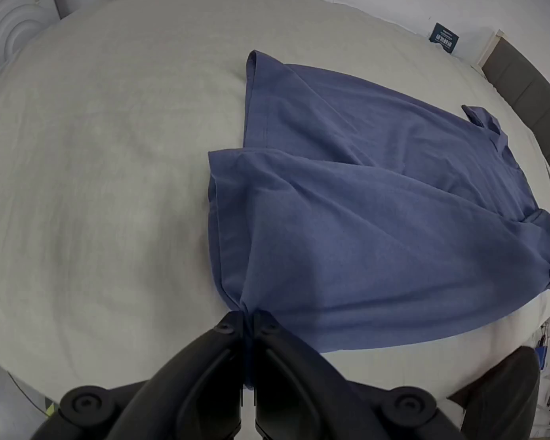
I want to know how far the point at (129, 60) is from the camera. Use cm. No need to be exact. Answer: 21 centimeters
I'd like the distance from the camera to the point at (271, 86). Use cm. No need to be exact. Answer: 21 centimeters
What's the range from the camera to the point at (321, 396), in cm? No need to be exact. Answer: 5 centimeters
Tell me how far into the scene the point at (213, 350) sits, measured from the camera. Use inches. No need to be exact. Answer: 3 inches
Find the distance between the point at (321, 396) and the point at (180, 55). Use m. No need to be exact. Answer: 0.34 meters
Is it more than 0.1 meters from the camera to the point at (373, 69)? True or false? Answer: true
